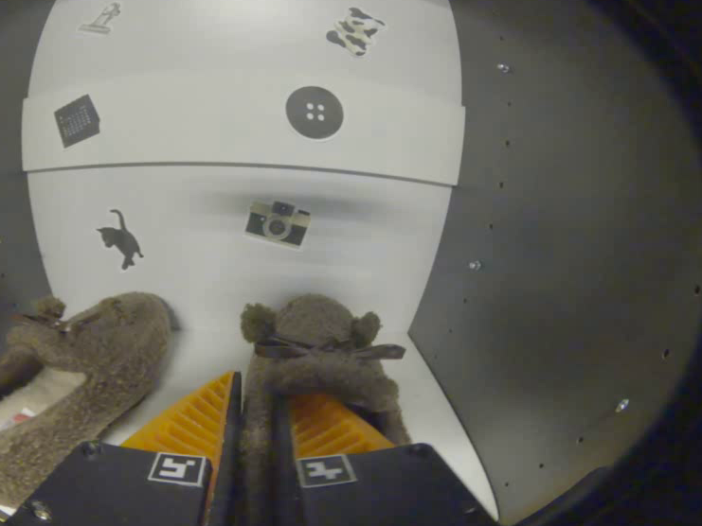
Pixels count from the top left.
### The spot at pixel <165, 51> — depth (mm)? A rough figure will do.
118

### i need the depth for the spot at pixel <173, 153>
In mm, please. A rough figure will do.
151

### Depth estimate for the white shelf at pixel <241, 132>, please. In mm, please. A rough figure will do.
158

